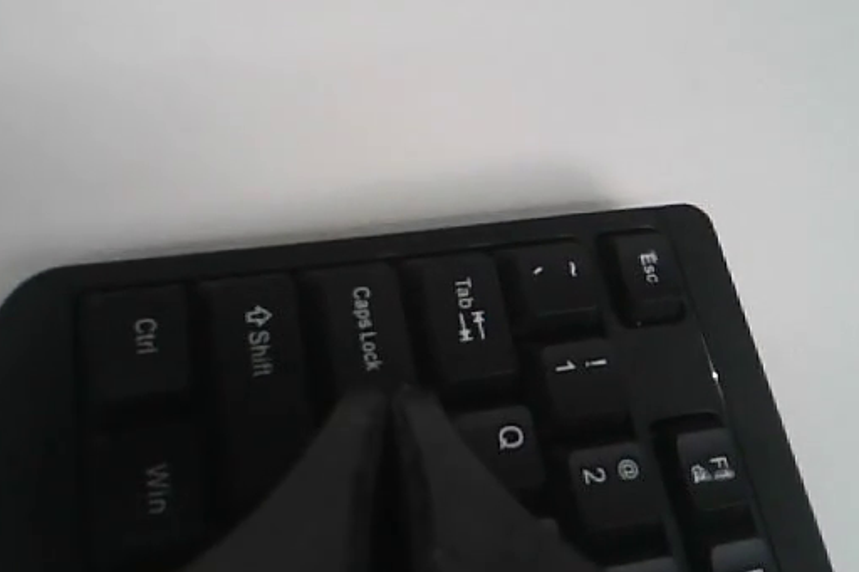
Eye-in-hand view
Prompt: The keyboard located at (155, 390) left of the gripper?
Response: yes

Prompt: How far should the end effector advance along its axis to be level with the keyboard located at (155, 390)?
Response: ~2.0 cm

